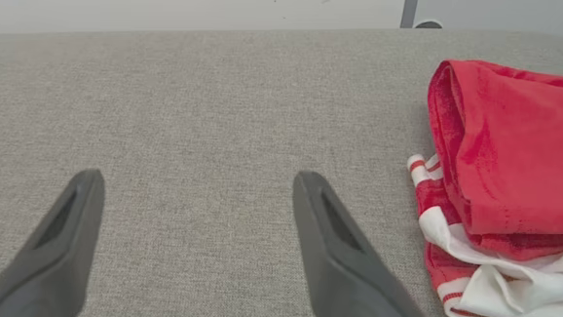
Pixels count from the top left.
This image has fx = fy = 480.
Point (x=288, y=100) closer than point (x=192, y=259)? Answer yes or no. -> no
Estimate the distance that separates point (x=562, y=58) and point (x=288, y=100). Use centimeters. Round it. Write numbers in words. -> twenty-four centimetres
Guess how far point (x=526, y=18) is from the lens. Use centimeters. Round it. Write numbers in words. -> seventy-three centimetres
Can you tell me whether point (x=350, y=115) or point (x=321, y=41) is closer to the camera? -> point (x=350, y=115)
